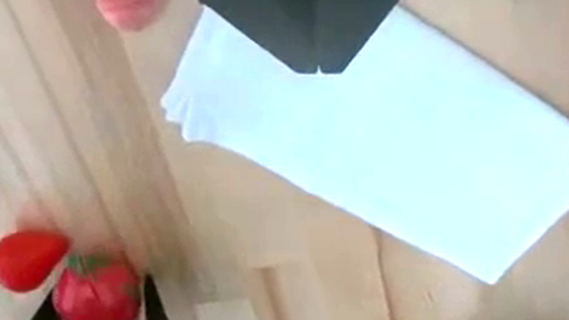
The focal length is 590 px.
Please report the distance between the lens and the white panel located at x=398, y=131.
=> That's 32.1 cm.
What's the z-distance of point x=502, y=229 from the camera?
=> Roughly 34.9 cm.
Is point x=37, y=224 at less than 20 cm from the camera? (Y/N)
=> N
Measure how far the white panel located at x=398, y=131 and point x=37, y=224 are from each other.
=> Just about 23.7 cm.
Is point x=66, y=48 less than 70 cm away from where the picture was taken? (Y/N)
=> Y
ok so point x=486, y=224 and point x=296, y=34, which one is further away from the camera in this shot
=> Point x=486, y=224 is farther.
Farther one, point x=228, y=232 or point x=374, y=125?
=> Point x=228, y=232 lies farther out.
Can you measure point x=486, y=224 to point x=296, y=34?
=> Close to 29.3 cm.
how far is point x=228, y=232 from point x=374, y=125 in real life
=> Close to 12.2 cm.
